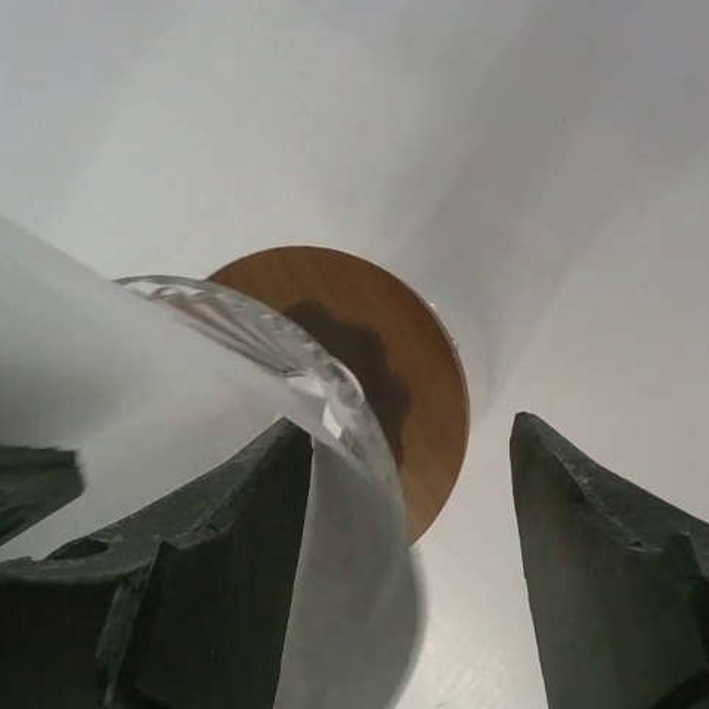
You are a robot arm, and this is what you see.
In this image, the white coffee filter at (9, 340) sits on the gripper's left.
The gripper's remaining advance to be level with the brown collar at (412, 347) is three centimetres.
